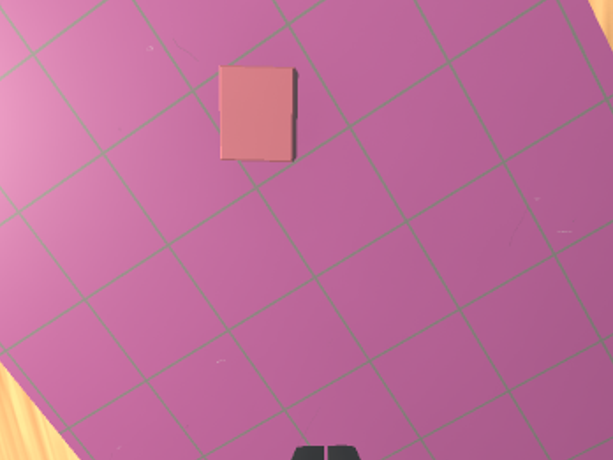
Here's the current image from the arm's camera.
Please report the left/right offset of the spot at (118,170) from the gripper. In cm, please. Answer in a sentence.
The arm's lateral step to align the jaws with the spot at (118,170) is 9 centimetres left.
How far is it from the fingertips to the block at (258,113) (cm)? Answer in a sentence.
The Euclidean distance from the gripper fingertips to the block at (258,113) is 13 centimetres.
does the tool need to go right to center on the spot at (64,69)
no
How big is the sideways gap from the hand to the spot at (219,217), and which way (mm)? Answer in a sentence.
For the fingers to line up with the spot at (219,217), the hand should shift 47 millimetres left.
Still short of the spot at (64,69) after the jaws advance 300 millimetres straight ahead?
no
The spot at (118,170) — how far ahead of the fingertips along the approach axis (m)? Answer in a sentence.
In the pointing direction, the distance still to close between the jaws and the spot at (118,170) is 0.14 metres.
